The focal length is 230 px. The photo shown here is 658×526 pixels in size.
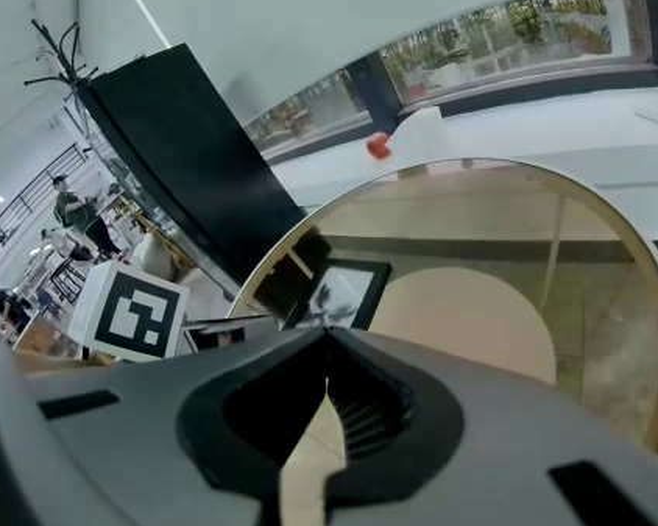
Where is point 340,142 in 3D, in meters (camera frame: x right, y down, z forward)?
(0.049, -0.509, 0.919)

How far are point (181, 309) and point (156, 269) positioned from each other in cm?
210.9

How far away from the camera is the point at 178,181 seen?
23.67 inches

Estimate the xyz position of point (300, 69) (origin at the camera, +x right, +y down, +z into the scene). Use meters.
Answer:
(-0.101, -0.635, 0.620)

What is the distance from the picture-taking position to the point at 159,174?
557mm

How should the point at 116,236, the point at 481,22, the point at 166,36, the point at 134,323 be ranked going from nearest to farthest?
the point at 134,323
the point at 481,22
the point at 166,36
the point at 116,236

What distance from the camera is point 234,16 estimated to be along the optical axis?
52.4 cm

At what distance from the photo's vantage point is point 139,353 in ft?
0.459

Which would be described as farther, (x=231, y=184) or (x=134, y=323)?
(x=231, y=184)

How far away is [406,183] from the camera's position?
45.2 centimetres

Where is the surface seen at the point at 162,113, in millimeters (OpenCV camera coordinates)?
(-497, -416, 521)

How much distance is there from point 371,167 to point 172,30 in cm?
117.1

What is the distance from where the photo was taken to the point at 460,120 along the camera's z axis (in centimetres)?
56.5

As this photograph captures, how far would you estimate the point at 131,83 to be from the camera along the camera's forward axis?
0.430 metres

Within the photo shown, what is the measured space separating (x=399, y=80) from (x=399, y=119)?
15.5 cm

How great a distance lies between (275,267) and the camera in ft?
1.628

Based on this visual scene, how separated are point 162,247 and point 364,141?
6.672 feet

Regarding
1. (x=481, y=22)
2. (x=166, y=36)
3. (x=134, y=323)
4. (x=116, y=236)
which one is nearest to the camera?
(x=134, y=323)

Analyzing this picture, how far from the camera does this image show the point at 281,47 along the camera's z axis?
1.885 feet

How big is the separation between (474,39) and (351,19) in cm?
40.9

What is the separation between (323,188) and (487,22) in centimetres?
76.7

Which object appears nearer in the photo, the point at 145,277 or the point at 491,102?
the point at 145,277

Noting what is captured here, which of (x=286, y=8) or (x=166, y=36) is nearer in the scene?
(x=286, y=8)
